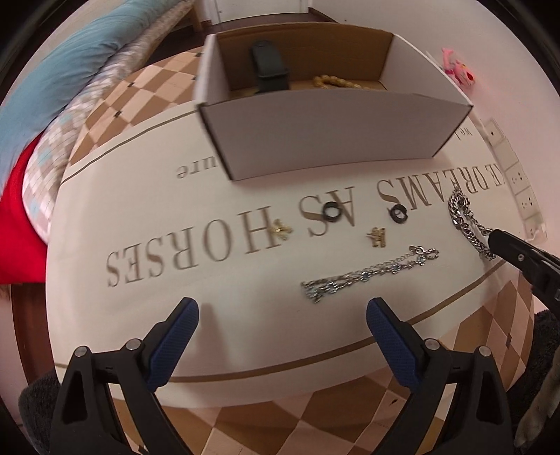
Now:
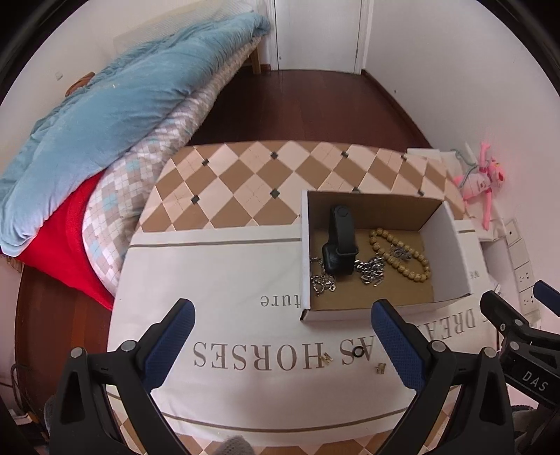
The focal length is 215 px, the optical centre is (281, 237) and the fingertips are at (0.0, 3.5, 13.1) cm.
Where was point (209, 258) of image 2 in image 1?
[125, 155]
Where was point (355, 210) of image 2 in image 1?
[284, 50]
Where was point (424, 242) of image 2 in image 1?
[389, 88]
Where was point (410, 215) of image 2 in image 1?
[361, 56]
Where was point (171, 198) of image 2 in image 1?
[96, 125]
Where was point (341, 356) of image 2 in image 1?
[306, 222]
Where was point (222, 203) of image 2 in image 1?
[142, 104]
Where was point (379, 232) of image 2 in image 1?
[326, 79]
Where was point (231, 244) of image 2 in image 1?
[148, 131]
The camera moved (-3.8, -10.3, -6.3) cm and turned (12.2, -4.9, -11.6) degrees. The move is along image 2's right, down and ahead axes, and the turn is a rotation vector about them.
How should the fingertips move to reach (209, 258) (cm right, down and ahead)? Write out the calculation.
In image 1: (125, 155)
Lens distortion: too large to triangulate
Estimated depth ≈ 25.9 cm
Right of the camera ≈ -9.1 cm
Down from the camera ≈ 2.7 cm
From the fingertips = (right, down, depth) − fingertips = (-9.1, 2.7, 25.9) − (0.0, 3.5, 13.1) = (-9.1, -0.8, 12.8) cm
Between the fingers? no
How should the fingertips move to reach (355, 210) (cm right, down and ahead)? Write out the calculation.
In image 1: (284, 50)
Lens distortion: too large to triangulate
Estimated depth ≈ 23.5 cm
Right of the camera ≈ 8.4 cm
Down from the camera ≈ -3.2 cm
From the fingertips = (right, down, depth) − fingertips = (8.4, -3.2, 23.5) − (0.0, 3.5, 13.1) = (8.4, -6.7, 10.4) cm
Between the fingers? no
